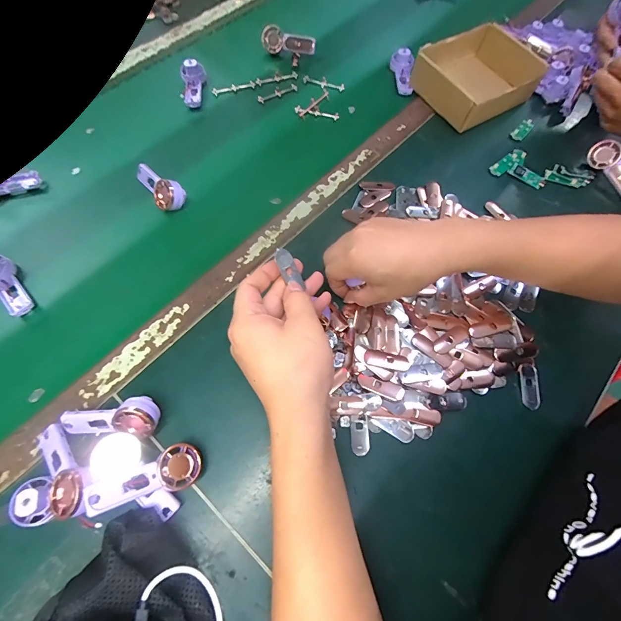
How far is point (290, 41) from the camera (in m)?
0.580
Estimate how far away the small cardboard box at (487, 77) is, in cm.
56.1
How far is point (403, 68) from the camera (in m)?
0.565
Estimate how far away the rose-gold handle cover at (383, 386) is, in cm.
37.4
